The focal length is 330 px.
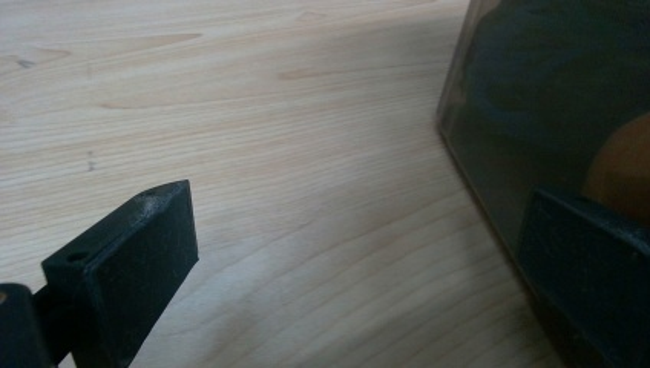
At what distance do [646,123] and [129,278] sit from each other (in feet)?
0.370

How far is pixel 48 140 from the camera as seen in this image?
0.150 m

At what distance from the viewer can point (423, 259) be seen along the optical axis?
0.129 m

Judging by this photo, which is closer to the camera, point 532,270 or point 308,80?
point 532,270

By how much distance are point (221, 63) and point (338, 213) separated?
0.378 ft

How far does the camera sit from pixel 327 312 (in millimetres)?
116

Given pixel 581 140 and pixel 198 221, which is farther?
pixel 198 221

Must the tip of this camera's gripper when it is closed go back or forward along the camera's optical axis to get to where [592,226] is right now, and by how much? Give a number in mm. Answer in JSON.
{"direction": "back", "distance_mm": 43}

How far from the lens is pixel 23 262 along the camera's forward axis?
4.64 inches

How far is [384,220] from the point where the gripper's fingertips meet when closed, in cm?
3.0

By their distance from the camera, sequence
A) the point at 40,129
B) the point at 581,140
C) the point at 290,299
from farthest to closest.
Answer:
the point at 40,129 → the point at 290,299 → the point at 581,140

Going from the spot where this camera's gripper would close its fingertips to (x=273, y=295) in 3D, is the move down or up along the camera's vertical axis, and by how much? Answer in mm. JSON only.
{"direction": "down", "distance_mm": 33}

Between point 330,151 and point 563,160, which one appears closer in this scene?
point 563,160

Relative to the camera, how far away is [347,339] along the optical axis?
4.37 inches

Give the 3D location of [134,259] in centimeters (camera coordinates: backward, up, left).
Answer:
(-6.6, -1.5, 3.8)

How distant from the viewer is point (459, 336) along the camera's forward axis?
11.4cm

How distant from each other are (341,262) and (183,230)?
6.2 centimetres

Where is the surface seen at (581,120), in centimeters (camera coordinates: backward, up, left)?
(-8.4, 1.6, -6.6)

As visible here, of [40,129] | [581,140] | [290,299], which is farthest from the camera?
[40,129]

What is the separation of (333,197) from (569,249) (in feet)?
0.282

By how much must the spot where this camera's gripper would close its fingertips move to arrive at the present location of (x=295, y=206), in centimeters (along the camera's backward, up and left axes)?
(-2.6, -0.3, 2.3)

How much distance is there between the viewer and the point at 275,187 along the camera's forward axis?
14.3cm

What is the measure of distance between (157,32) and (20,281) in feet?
0.505

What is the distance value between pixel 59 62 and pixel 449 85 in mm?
206

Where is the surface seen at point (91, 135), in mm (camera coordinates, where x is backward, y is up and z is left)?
(-153, 22, 108)

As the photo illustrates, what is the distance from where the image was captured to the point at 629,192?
76mm

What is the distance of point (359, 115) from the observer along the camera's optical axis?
0.566 ft
